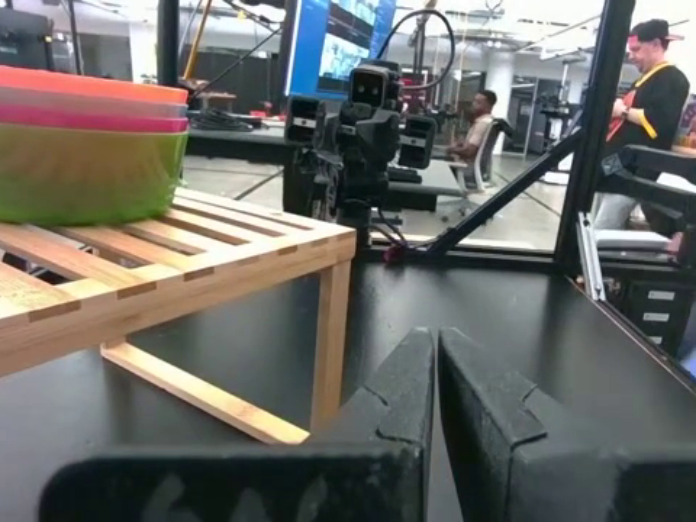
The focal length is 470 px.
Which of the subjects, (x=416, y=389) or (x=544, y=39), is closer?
(x=416, y=389)

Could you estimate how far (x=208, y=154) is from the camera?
1225mm

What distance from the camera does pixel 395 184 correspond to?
1.190 meters

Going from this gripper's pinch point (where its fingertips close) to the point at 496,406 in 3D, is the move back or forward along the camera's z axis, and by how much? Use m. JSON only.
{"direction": "back", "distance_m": 0.042}

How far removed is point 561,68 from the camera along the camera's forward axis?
11.736ft

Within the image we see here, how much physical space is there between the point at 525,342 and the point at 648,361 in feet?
0.433

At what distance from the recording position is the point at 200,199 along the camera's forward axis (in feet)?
1.106

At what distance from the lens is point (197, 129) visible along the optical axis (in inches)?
48.01

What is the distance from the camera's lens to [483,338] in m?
0.518

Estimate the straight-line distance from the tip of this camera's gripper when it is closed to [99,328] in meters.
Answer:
0.119

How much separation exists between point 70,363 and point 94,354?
2.1 cm

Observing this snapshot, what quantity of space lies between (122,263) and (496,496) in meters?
0.192

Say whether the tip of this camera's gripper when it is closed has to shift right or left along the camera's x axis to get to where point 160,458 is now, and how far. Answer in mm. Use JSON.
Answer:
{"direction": "left", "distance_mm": 35}

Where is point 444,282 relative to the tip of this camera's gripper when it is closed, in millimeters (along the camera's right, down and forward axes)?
(124, 11, 583)

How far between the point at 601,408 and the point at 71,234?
1.349 feet

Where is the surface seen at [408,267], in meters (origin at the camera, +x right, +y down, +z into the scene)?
(0.098, 0.011, 0.744)

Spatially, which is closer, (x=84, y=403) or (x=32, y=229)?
(x=32, y=229)

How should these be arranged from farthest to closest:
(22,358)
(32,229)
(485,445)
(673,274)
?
(673,274) > (32,229) > (22,358) > (485,445)

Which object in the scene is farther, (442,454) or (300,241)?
(442,454)

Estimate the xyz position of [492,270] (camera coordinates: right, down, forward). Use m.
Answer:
(0.236, 0.016, 0.747)

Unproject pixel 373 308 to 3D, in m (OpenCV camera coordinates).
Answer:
(0.033, 0.059, 0.587)

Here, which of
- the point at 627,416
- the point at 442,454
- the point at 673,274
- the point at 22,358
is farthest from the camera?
the point at 673,274

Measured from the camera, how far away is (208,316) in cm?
54.0

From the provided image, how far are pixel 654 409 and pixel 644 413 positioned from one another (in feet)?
0.046

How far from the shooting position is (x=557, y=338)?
52.1 centimetres

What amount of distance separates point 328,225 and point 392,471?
0.857ft

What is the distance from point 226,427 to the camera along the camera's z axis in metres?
0.363
